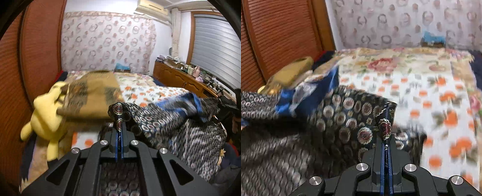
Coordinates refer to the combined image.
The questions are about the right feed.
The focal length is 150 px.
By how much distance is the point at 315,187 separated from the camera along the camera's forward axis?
6.1cm

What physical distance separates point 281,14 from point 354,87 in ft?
3.538

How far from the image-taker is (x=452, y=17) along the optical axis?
1470mm

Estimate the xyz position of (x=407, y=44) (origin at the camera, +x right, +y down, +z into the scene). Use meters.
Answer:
(0.643, -0.773, 1.984)

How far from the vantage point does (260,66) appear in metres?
0.891

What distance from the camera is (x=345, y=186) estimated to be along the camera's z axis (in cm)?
6.2

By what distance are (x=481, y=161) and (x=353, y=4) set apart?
2325 millimetres

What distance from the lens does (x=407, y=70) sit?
1036mm

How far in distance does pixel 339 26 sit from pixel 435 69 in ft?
6.011

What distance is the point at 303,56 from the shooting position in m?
1.275

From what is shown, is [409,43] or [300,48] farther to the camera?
[409,43]

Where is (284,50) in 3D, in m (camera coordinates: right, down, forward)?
(-0.645, -0.381, 1.070)

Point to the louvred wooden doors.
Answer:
(266, 17)

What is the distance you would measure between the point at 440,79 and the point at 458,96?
0.285ft

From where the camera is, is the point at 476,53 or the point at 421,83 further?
the point at 476,53

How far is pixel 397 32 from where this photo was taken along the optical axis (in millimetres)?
1946

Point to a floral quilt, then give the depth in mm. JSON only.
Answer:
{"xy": [400, 61], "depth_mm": 1186}

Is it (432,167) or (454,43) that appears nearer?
(432,167)

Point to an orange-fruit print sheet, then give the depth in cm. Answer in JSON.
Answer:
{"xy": [441, 112], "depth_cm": 25.5}

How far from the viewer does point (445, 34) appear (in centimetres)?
164.2
